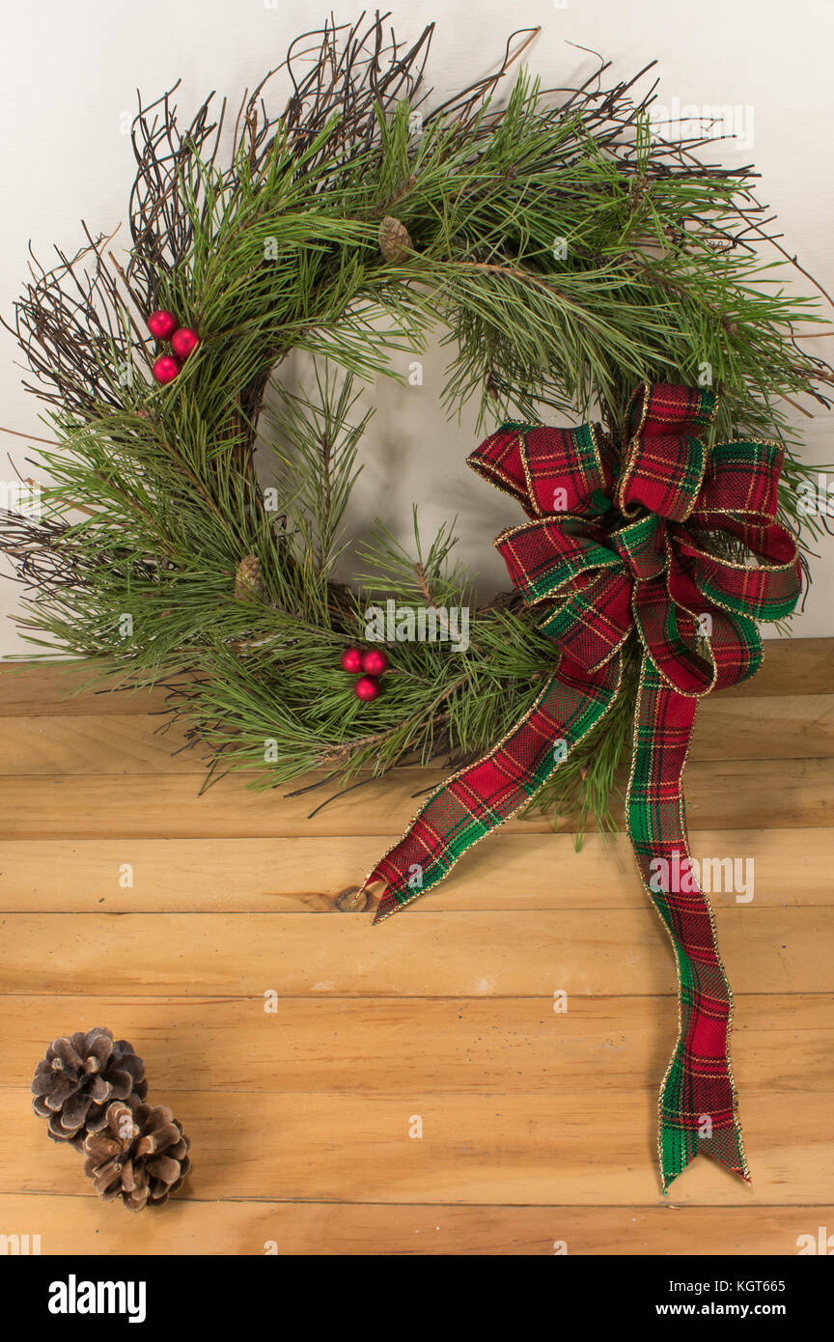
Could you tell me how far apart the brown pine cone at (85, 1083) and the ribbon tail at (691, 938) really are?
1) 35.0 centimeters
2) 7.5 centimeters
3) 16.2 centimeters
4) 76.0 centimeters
1
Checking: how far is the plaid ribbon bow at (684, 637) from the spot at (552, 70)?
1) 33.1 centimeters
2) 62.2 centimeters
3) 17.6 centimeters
1
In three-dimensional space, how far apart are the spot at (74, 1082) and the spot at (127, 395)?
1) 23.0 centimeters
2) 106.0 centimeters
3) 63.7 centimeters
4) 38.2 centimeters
4
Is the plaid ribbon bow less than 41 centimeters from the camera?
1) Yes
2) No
2
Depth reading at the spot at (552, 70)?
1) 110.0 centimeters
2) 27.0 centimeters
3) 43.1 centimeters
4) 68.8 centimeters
4
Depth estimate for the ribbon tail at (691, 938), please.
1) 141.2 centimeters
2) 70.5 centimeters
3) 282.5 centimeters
2
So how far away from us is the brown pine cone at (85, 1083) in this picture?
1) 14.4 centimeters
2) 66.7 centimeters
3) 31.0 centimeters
2
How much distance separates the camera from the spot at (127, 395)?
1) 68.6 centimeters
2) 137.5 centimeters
1
